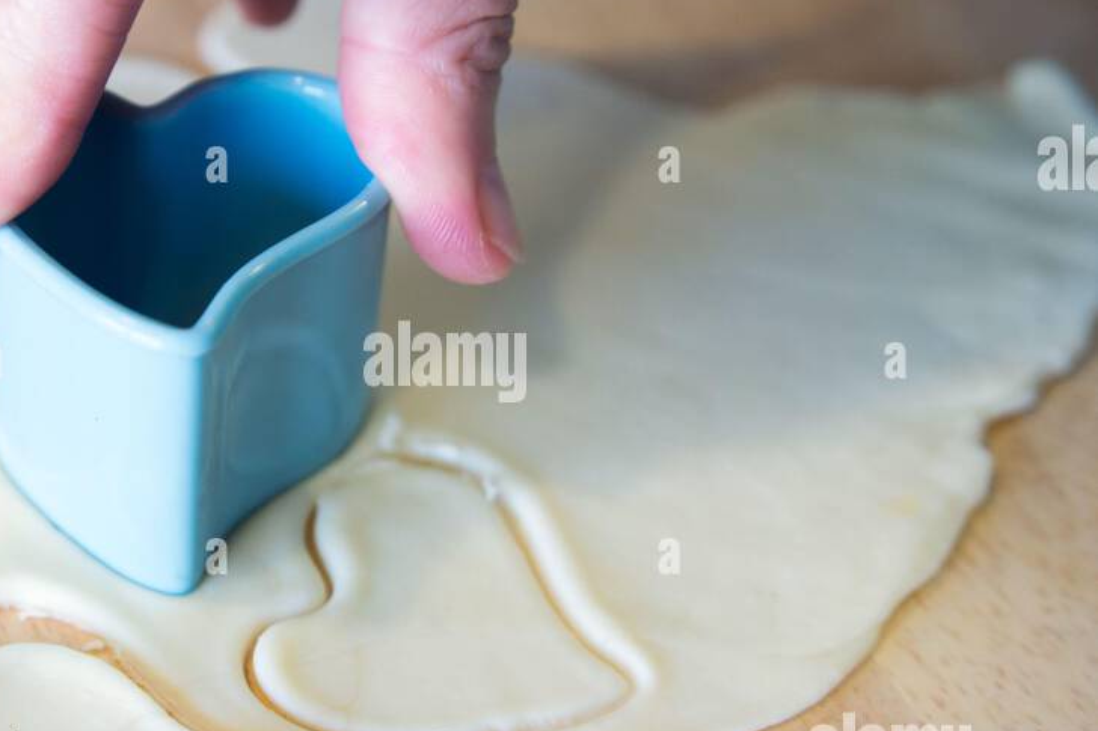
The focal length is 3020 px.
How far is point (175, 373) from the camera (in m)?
0.341
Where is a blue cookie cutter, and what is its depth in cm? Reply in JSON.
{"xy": [184, 315], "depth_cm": 39.1}
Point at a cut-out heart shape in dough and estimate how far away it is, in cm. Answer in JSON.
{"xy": [427, 621], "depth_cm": 36.9}
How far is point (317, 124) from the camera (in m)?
0.378
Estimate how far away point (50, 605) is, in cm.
36.5
